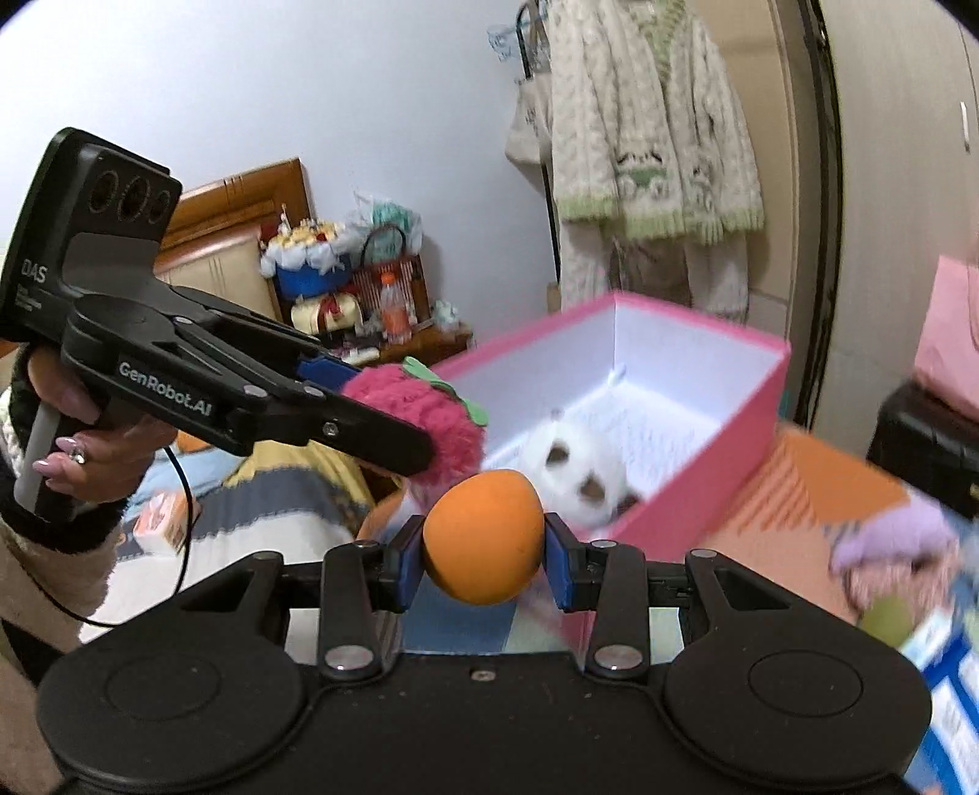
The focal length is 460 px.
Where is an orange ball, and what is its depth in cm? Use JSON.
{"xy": [484, 531], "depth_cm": 12.2}
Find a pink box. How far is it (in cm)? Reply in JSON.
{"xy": [681, 388], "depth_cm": 43.7}
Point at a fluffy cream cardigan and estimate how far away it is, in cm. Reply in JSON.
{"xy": [647, 158], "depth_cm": 78.9}
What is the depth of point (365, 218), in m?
1.155
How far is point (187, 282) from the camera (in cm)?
101.3
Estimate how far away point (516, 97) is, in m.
1.204
